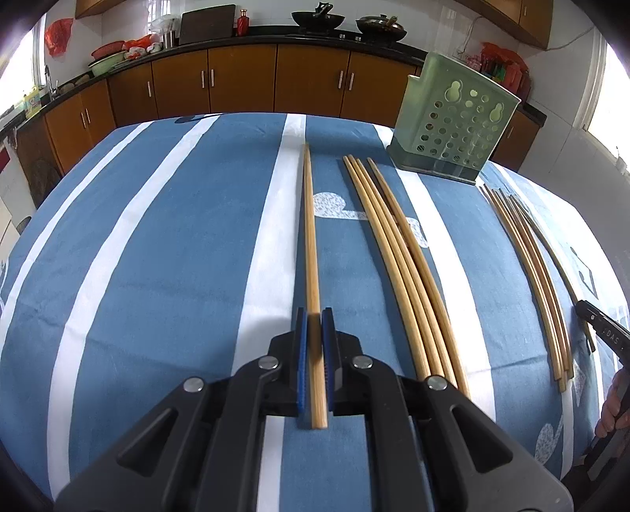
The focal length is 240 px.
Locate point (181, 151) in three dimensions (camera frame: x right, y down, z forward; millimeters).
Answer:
(-157, -125, 236)

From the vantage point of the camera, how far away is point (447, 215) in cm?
21.5

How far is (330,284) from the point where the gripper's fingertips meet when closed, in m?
0.028

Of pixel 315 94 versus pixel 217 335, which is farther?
pixel 315 94

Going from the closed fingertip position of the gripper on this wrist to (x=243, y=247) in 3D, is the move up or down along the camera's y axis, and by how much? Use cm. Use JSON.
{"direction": "up", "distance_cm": 4.1}

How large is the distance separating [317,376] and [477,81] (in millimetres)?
294

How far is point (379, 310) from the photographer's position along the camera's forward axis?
0.142 m

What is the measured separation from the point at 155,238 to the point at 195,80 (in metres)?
1.406

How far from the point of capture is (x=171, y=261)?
14.5 centimetres

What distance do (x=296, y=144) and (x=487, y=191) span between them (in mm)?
267

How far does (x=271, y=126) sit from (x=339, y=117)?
117.2 cm

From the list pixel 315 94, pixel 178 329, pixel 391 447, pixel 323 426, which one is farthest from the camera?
pixel 315 94

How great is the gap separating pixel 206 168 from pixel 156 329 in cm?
16.7

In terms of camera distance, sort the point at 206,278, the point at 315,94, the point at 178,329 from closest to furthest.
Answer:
1. the point at 178,329
2. the point at 206,278
3. the point at 315,94

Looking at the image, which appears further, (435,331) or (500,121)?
(500,121)

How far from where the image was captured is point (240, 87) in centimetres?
106.7

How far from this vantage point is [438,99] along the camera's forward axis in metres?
0.184

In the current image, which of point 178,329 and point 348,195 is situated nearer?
point 178,329

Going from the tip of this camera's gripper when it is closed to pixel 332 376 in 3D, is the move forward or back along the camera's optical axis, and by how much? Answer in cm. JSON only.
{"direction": "back", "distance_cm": 6.3}

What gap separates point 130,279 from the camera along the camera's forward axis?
0.429 ft

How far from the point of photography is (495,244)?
20.0cm

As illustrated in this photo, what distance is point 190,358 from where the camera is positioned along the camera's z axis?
0.109 m

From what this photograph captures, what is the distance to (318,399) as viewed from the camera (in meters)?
0.101

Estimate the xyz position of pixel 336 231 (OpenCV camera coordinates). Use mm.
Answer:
(17, -19, 180)

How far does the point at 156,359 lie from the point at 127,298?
0.161 feet

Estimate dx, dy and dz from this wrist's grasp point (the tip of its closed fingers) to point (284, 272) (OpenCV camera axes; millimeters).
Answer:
(-18, -25, 21)

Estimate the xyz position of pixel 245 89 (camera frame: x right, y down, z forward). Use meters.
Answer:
(-0.385, -0.941, 1.079)
